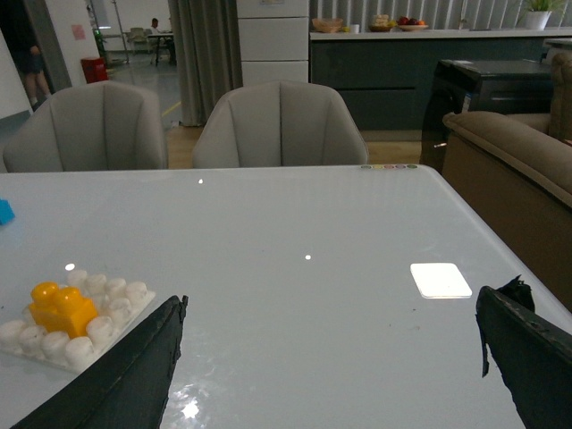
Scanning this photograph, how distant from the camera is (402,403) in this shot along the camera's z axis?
348 mm

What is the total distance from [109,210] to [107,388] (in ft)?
2.40

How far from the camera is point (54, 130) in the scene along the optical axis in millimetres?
1080

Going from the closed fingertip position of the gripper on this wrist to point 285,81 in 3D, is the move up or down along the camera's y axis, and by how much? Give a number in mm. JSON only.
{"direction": "up", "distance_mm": 427}

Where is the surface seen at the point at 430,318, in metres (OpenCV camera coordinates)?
(0.180, 0.125, 0.442)

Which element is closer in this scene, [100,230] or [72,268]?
[72,268]

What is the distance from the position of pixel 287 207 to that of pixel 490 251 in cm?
36.3

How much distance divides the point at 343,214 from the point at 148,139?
0.62 m

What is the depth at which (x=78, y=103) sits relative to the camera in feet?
3.50

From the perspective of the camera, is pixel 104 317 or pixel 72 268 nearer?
pixel 104 317

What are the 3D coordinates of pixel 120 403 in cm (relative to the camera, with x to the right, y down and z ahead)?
(-3.3, 3.6, 6.9)

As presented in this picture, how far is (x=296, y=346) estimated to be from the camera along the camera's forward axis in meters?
0.41

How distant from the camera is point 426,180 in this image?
31.78 inches

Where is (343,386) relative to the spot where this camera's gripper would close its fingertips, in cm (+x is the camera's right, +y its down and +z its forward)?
(5.1, 15.1, 26.5)

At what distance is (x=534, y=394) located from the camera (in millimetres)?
79

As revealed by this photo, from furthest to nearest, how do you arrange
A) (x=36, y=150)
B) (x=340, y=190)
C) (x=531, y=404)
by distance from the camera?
(x=36, y=150) > (x=340, y=190) > (x=531, y=404)

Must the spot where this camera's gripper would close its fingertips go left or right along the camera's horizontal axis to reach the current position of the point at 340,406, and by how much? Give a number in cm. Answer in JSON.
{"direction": "right", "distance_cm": 4.6}

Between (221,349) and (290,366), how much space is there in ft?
0.27

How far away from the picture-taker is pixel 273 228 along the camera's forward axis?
2.110 ft

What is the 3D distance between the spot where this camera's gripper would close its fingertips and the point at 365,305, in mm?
390

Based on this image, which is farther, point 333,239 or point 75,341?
point 333,239

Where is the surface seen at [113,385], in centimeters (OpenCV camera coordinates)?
(-3.3, 3.2, 6.7)

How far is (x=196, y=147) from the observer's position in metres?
0.97

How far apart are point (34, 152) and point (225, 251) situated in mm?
857

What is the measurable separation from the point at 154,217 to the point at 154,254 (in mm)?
132

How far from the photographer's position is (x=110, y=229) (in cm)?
65.1

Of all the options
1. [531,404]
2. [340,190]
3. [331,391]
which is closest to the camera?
[531,404]
